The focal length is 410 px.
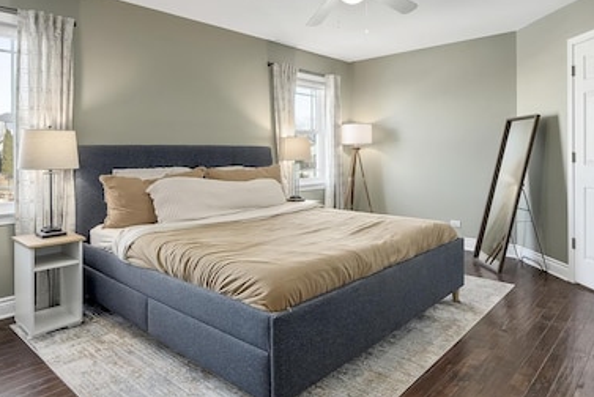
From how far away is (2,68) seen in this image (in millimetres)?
3133

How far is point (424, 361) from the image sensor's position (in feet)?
8.64

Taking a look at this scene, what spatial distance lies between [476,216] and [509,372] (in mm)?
3057

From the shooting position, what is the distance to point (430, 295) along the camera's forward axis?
313cm

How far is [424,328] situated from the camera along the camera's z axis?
3083 millimetres

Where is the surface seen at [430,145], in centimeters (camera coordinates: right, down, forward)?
(184, -75, 558)

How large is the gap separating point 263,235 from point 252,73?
103 inches

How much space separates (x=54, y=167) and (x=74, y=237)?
538 mm

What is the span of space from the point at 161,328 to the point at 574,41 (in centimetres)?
429

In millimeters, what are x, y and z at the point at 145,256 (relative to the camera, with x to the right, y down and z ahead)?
(-989, 359, 2729)

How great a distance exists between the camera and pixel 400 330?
3066 mm

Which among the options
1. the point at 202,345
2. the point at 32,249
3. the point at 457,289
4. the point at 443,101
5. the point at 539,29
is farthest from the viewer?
the point at 443,101

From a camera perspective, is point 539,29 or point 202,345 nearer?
point 202,345

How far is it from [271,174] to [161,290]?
2145mm

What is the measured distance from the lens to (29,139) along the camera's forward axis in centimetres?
283

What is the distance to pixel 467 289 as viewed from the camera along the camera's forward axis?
12.8 ft

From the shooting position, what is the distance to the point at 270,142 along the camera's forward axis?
16.9 feet

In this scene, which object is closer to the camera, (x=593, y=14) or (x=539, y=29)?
(x=593, y=14)

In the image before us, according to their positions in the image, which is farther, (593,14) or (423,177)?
(423,177)

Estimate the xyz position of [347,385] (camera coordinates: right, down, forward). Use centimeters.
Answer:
(28, 101, 239)

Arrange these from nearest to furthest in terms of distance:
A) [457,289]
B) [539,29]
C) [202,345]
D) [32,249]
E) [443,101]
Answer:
[202,345], [32,249], [457,289], [539,29], [443,101]

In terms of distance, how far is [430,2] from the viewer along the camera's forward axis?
365 cm

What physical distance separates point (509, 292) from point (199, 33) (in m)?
3.96
